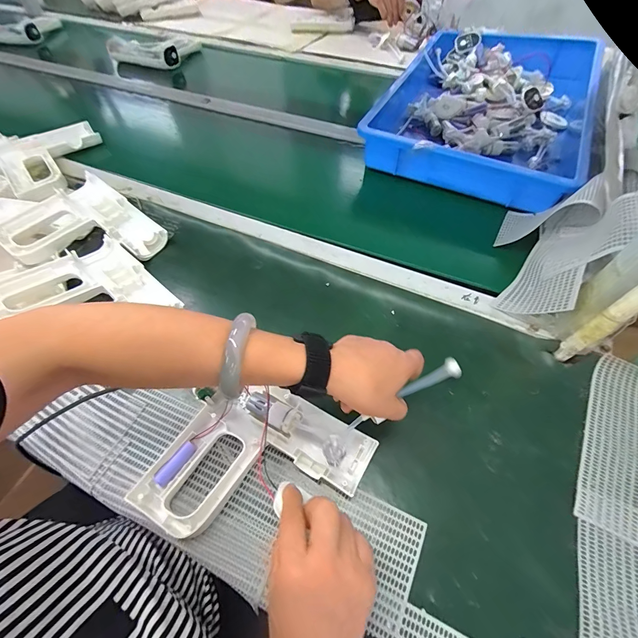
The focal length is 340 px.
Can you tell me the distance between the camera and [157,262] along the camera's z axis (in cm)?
56.9

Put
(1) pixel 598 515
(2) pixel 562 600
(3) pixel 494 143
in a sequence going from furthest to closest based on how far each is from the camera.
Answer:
(3) pixel 494 143, (1) pixel 598 515, (2) pixel 562 600

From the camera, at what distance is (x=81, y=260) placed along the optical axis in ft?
1.780

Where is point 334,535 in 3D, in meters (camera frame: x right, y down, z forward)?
(0.012, 0.165, 0.257)

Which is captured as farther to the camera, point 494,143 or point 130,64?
point 130,64

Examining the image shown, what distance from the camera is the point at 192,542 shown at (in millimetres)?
345

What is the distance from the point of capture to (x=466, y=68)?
30.27 inches

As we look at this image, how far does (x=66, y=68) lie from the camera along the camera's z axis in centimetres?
111.7

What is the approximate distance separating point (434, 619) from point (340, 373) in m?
0.251

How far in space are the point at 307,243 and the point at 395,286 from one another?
16.1cm

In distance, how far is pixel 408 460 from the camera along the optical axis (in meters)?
0.385

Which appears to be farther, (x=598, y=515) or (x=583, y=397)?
(x=583, y=397)

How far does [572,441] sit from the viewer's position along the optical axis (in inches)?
15.30

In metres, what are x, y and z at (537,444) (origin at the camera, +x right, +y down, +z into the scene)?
(0.253, 0.145, 0.389)

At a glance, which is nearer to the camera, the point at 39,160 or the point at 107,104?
the point at 39,160

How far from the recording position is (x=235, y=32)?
3.926 feet

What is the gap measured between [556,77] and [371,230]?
568 millimetres

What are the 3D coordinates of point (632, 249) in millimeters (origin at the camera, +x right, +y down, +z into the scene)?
(322, -72, 345)

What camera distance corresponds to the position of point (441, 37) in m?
0.820

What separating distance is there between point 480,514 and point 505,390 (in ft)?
0.490

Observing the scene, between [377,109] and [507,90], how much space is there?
33.8cm

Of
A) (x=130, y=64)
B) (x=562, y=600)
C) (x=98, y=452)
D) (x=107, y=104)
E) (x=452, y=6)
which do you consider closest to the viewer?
(x=562, y=600)
